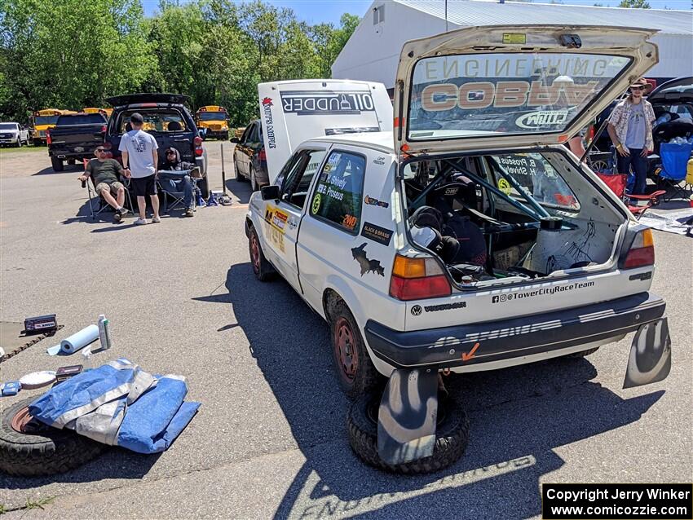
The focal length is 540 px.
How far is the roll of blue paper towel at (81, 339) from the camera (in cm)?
449.6
